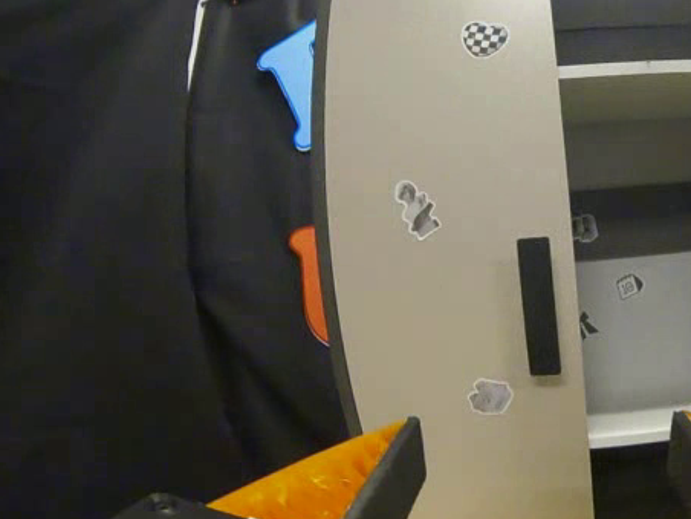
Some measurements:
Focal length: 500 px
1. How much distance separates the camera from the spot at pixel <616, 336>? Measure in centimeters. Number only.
66.7
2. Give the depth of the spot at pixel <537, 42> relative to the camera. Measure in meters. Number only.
0.415
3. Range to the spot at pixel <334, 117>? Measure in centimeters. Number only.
50.5
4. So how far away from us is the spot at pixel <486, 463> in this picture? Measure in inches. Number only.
18.7
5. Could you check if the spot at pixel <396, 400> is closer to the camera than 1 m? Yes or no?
Yes
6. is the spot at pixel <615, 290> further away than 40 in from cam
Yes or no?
No
